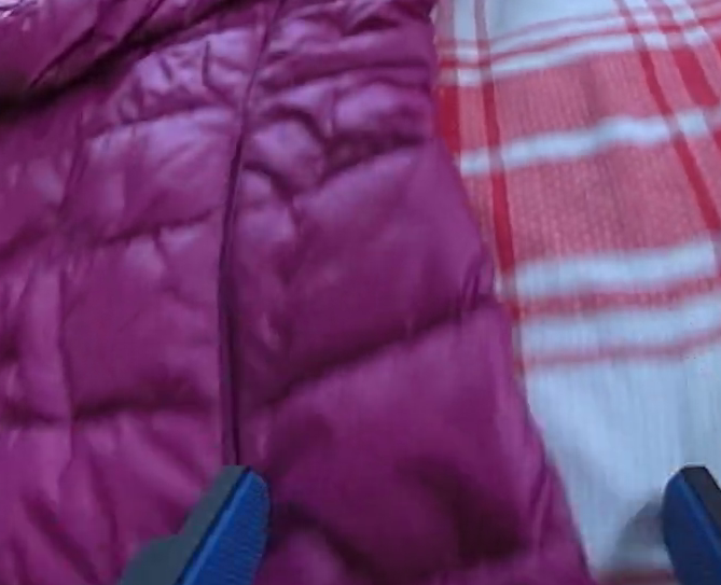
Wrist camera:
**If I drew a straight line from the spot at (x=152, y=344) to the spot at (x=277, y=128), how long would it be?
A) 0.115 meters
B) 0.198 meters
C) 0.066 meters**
C) 0.066 meters

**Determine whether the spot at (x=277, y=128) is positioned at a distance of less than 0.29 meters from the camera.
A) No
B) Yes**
B) Yes

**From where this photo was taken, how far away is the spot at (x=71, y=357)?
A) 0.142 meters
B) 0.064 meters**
A) 0.142 meters

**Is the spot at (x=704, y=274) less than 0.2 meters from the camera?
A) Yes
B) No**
A) Yes

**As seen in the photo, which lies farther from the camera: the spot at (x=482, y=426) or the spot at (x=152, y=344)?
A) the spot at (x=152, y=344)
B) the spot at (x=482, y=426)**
A) the spot at (x=152, y=344)

